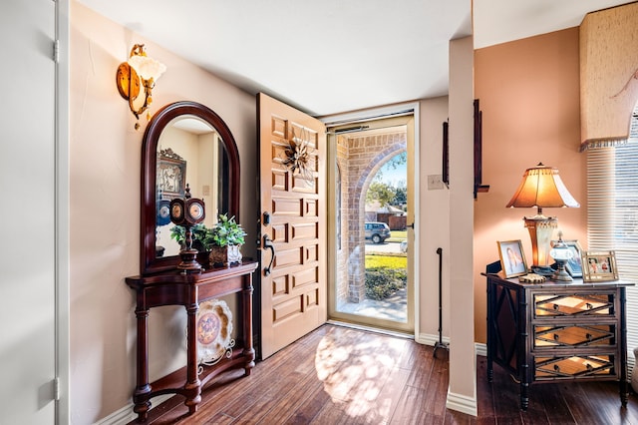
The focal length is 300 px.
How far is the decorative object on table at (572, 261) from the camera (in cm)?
209.0
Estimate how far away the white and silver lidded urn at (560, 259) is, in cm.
194.3
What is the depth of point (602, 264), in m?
1.924
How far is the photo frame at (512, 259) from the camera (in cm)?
212.9
